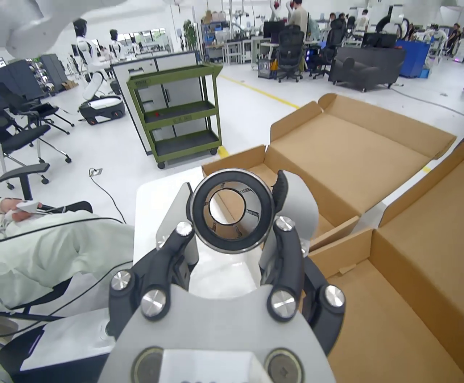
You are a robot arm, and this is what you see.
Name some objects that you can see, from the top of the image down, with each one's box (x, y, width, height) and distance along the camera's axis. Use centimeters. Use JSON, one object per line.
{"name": "black office chair", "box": [346, 16, 10, 22], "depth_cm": 270.9}
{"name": "humanoid robot", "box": [73, 18, 52, 107], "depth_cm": 246.7}
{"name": "black office chair", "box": [310, 19, 36, 60], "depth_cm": 288.1}
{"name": "green potted plant", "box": [183, 20, 13, 30], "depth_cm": 413.1}
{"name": "black computer monitor", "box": [263, 20, 22, 23], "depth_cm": 307.2}
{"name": "black office chair", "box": [276, 25, 28, 58], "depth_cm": 298.5}
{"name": "humanoid robot", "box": [109, 29, 17, 32], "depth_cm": 376.2}
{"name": "humanoid robot", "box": [130, 37, 11, 18], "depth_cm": 422.1}
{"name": "black sofa", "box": [329, 47, 77, 45], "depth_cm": 230.3}
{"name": "green utility cart", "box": [127, 64, 95, 105], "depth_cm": 167.1}
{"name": "open cardboard box", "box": [203, 94, 253, 157], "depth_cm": 39.3}

